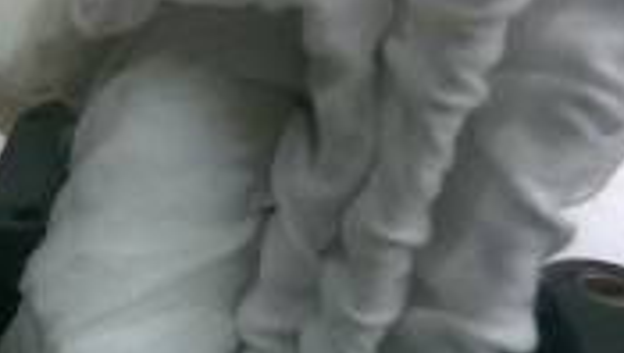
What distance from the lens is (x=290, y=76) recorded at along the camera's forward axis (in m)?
0.074

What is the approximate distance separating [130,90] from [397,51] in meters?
0.026

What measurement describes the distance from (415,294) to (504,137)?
1.5 cm

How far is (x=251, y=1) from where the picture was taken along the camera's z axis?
66mm

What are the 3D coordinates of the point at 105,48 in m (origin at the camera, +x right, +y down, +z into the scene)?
(-0.023, -0.014, 0.084)

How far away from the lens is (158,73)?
7.4 cm

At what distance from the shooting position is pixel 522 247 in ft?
0.211

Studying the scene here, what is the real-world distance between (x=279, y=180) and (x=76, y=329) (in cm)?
2.3

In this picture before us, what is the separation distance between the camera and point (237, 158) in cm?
7.4

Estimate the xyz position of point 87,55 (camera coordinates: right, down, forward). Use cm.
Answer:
(-2.6, -1.4, 8.6)

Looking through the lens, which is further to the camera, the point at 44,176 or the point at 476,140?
the point at 44,176

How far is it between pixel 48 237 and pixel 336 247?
0.090ft

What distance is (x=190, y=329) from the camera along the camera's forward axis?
0.072 meters

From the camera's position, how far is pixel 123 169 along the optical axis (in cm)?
7.1

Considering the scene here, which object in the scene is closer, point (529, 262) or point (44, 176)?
point (529, 262)

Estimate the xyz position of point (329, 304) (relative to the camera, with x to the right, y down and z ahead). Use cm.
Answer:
(0.1, 1.1, 7.0)

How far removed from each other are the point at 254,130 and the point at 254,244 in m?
0.011

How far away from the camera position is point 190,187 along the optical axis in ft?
0.237

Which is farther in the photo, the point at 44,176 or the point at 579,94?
the point at 44,176

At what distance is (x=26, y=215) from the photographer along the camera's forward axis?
0.080 m
